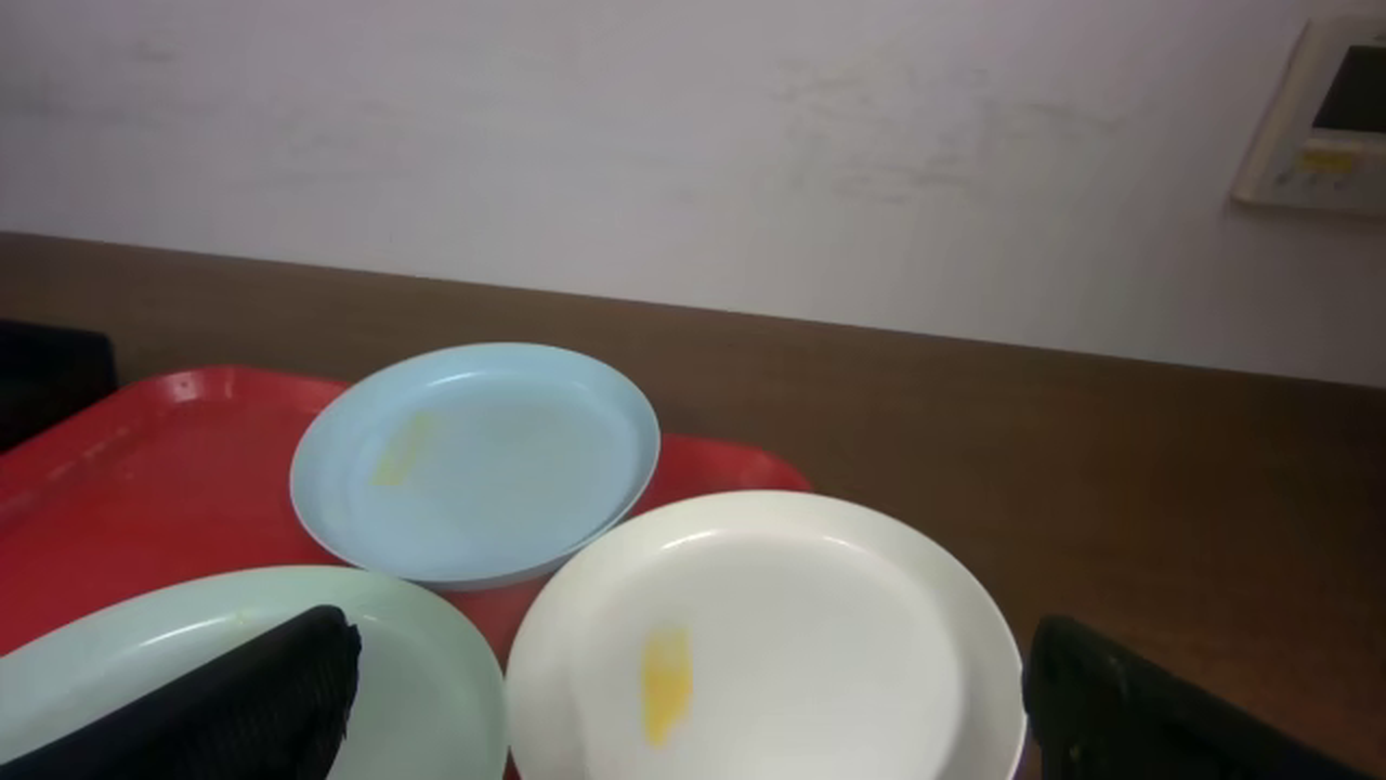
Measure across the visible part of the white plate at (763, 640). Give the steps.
Physical size ≈ 18.5 cm
Edge pixels: (518, 635), (1010, 635)
Size in the image = 1010 - 518 = 492 px
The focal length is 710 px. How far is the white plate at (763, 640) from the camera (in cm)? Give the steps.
Depth = focal length * physical size / size in the image = 710 * 18.5 / 492 = 26.7 cm
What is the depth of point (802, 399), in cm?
49.9
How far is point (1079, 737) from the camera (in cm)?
8.2
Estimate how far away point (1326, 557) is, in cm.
38.4
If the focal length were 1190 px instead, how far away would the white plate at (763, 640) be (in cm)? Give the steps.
Depth = focal length * physical size / size in the image = 1190 * 18.5 / 492 = 44.7 cm
